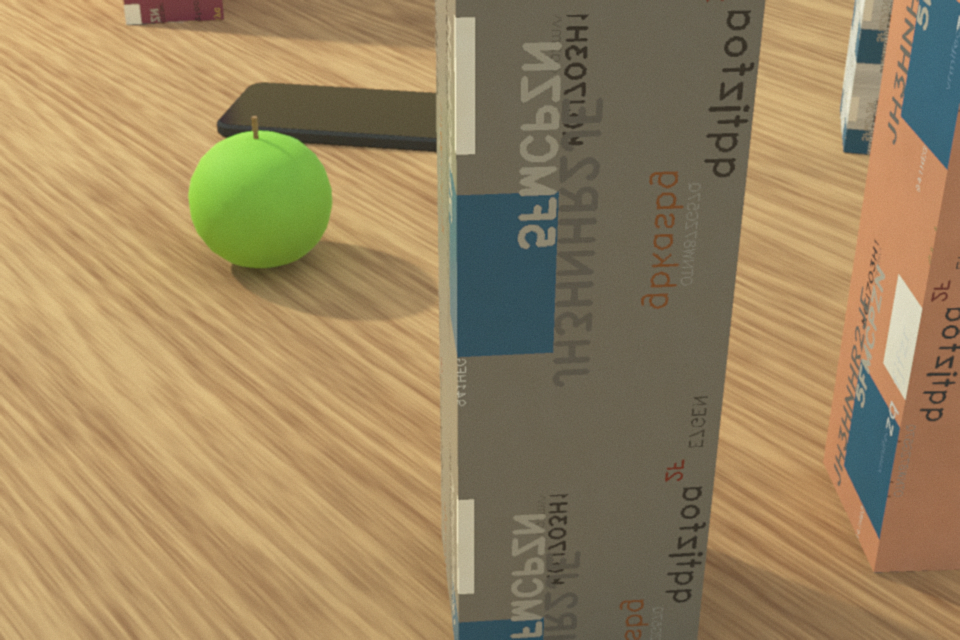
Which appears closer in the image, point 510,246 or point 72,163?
point 510,246

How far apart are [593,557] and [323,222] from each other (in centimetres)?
27.7

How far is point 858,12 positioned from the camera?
0.75 metres

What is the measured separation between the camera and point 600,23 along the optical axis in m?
0.31

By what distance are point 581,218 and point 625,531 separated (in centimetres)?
9.8

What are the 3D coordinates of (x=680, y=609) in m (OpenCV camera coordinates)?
(0.058, 0.084, 0.402)

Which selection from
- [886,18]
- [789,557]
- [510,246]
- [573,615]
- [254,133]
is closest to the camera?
[510,246]

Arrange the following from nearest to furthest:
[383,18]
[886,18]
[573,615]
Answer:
[573,615] < [886,18] < [383,18]

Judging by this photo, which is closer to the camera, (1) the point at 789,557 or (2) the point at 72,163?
(1) the point at 789,557

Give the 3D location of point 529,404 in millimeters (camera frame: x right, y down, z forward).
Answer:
(13, 22, 362)

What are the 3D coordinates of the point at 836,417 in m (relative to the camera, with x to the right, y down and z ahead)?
(0.125, 0.034, 0.485)

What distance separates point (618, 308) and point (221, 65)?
1.928 feet

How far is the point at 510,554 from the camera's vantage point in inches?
15.20

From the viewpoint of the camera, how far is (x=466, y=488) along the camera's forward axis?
37.3 cm

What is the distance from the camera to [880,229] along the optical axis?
435 mm

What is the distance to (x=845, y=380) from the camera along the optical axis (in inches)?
18.67

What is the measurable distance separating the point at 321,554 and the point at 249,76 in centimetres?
47.4

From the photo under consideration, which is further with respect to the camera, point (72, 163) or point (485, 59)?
point (72, 163)

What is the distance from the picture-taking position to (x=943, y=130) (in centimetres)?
38.2

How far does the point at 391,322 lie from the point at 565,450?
9.17 inches

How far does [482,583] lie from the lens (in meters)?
0.39

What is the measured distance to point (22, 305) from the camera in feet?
1.98

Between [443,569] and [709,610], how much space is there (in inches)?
3.39
